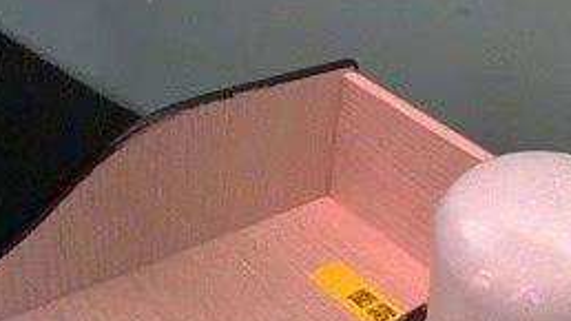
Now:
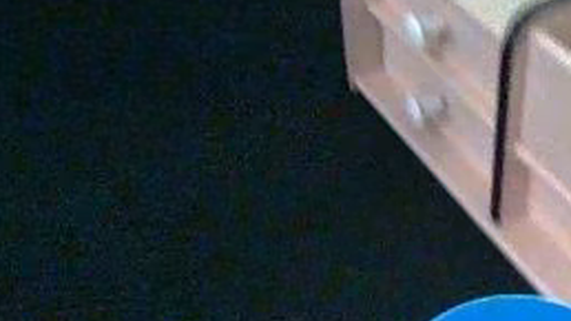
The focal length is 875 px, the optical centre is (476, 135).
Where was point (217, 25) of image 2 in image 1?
out of view
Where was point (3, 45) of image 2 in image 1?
out of view
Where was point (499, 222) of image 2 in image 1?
out of view
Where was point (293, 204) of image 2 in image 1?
out of view
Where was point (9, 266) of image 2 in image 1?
out of view
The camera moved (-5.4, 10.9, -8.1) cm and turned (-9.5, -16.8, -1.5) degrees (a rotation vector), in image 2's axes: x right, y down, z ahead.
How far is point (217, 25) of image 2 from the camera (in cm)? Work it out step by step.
In image 1: out of view, so can't triangulate
Depth ≈ 43.2 cm
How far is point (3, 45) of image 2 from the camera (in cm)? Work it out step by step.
In image 1: out of view, so can't triangulate
Depth ≈ 41.1 cm
